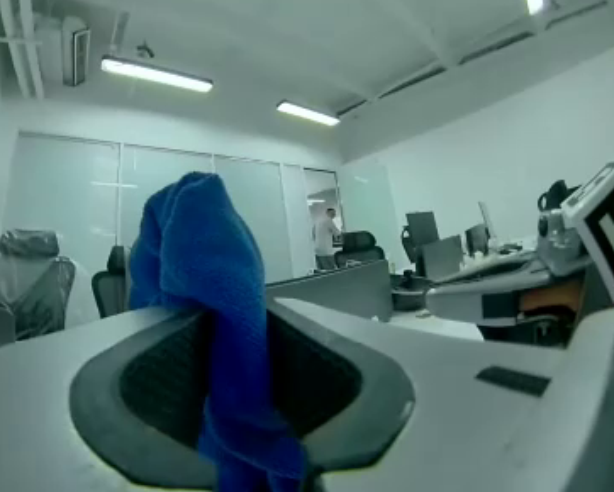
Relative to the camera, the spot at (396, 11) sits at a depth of 2.12 meters.
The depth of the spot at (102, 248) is 1.99 meters.
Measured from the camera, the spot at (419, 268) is 1.34 meters away.
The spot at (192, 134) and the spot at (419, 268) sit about 2.74 meters from each other.
